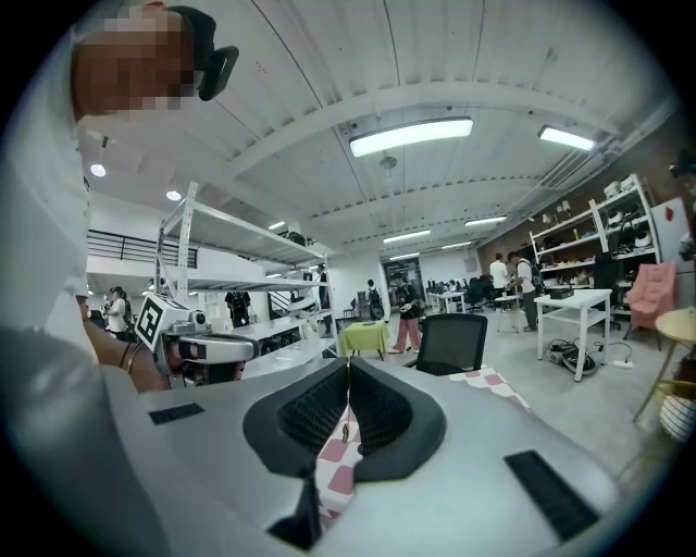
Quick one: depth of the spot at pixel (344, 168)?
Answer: approx. 79.4 in
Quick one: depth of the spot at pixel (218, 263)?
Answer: approx. 182.9 in
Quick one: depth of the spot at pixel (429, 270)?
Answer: approx. 212.1 in
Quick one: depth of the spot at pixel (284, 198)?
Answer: approx. 97.0 in
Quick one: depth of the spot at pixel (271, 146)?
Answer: approx. 51.4 in
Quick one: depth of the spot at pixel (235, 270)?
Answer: approx. 174.1 in
